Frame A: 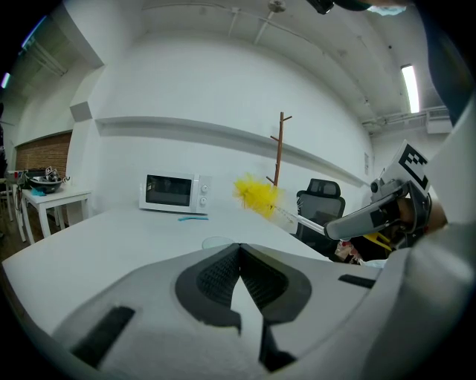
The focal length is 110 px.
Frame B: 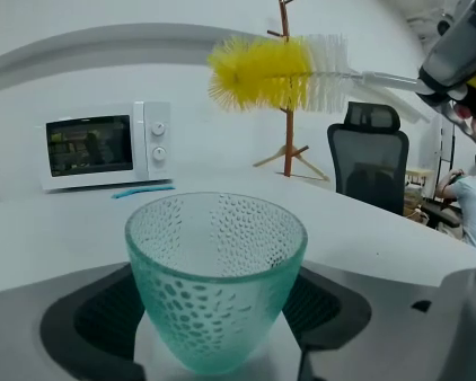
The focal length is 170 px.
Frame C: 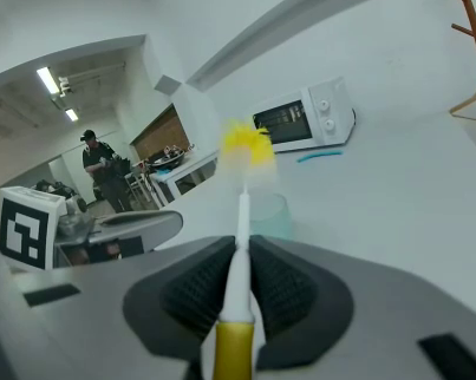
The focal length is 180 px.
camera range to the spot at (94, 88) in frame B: 58.8 cm
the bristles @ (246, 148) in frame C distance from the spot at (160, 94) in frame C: 256.5 cm
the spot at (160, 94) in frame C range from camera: 212.2 cm
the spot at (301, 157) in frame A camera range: 129.8 cm
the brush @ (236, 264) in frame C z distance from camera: 10.9 cm
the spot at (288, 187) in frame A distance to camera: 125.9 cm
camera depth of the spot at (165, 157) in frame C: 143.4 cm
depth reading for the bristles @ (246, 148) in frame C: 17.1 cm
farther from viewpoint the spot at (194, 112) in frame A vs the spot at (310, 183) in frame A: The spot at (310, 183) in frame A
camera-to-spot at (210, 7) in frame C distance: 81.0 cm
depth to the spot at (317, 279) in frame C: 6.5 cm
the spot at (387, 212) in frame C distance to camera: 28.2 cm
